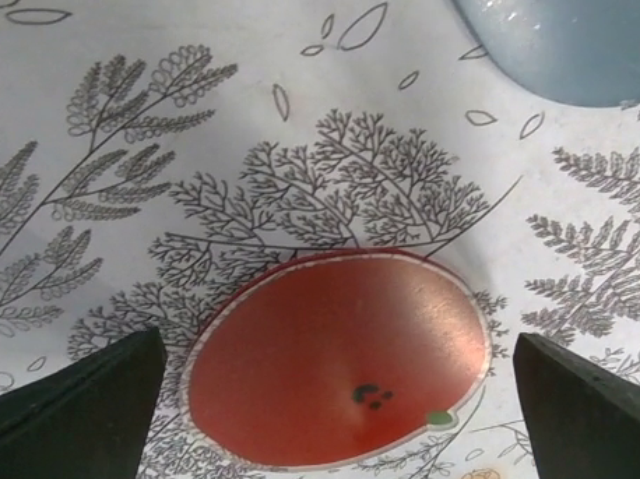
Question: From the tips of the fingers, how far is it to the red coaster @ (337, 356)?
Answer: 0.9 centimeters

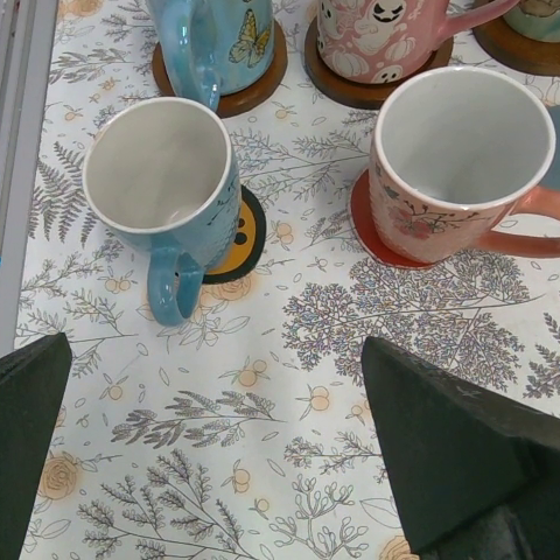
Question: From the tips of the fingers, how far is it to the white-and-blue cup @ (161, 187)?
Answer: 21.4 centimeters

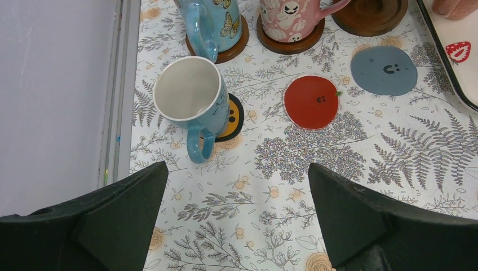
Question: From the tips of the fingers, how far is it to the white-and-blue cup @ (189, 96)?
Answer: 20.8 centimeters

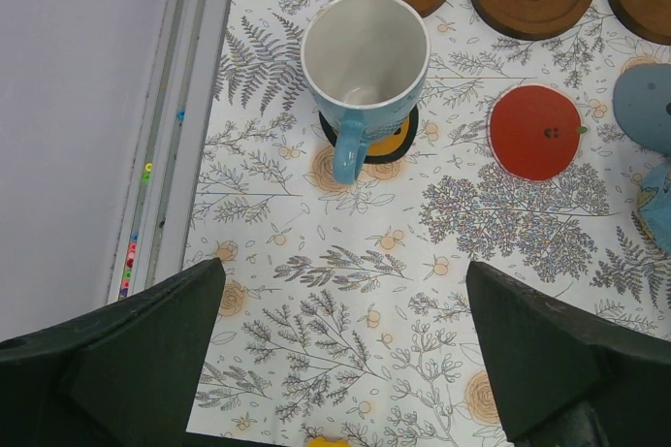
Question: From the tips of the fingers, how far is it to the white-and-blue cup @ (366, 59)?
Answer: 23.6 centimeters

